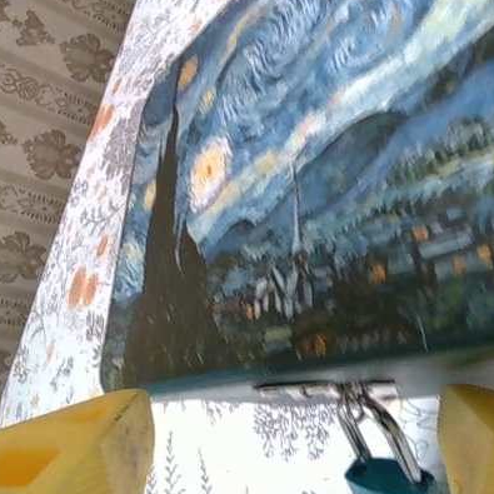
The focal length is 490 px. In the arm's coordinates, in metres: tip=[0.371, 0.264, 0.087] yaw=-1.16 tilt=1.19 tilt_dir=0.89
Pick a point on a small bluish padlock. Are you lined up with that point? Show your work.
Small bluish padlock: at (395, 492)
Spot straight below the gripper: (296, 409)
Gap right in the picture ≈ -0.012 m (measured parallel to the ground, though from here the point appears right of the landing spot)
Gap up in the picture ≈ -0.013 m
Picture right, in the arm's axes = (cos(yaw), sin(yaw)) = (cos(-1.16), sin(-1.16)) = (0.399, -0.917)
Picture up, in the arm's axes = (-sin(yaw), cos(yaw)) = (0.917, 0.399)
Move = gap right × picture right + gap up × picture up = -0.012 × (0.399, -0.917) + (-0.013) × (0.917, 0.399) = (-0.017, 0.006) m
Goal = tip + move = (0.371, 0.264) + (-0.017, 0.006) = (0.354, 0.270) m
Distance to move = √((-0.017)² + 0.006²) = 0.018 m
Lined up (within 0.02 m)? 0.018 < 0.02, so yes
